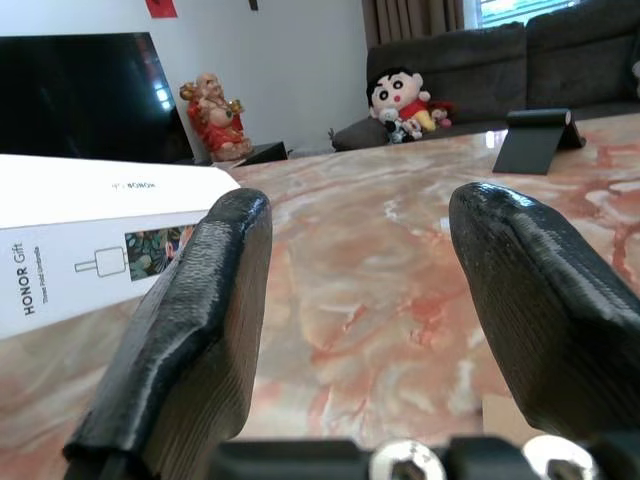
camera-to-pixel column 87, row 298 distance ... 247 mm
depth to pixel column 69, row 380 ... 301 mm
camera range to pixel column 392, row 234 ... 410 mm
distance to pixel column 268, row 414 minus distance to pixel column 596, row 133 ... -308 mm
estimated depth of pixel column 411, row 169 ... 588 mm
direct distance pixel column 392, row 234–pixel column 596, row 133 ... 354 mm
